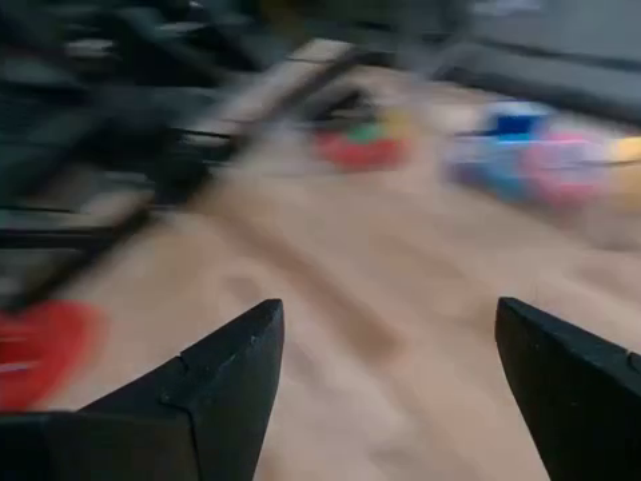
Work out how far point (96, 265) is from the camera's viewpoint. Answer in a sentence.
Looking through the camera, point (96, 265) is about 67.5 centimeters away.
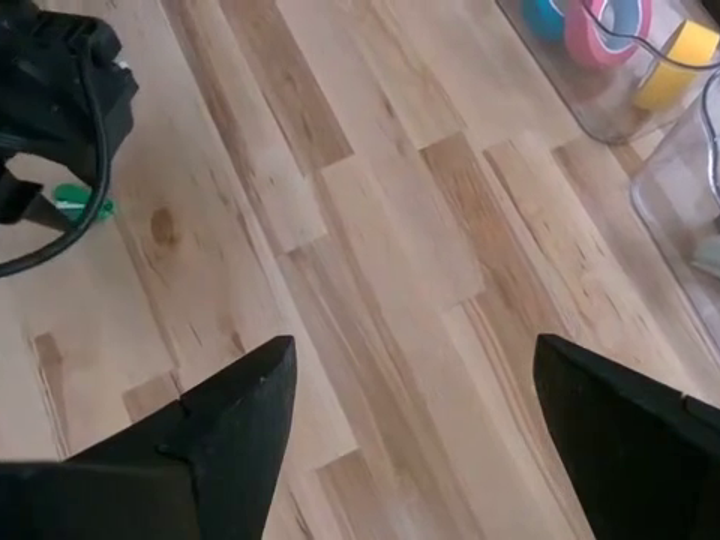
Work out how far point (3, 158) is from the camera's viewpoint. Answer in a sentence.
Looking through the camera, point (3, 158) is about 27.3 centimeters away.
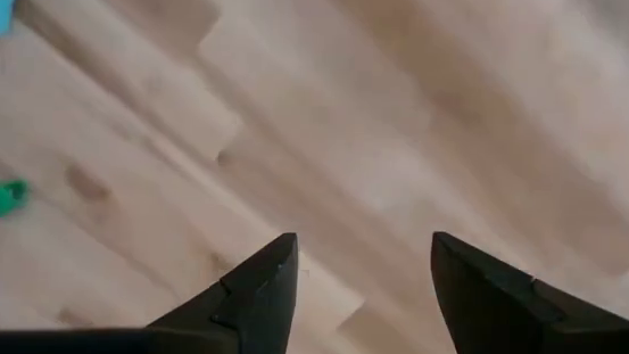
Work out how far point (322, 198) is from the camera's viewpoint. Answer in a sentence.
Looking through the camera, point (322, 198) is about 24.7 centimeters away.
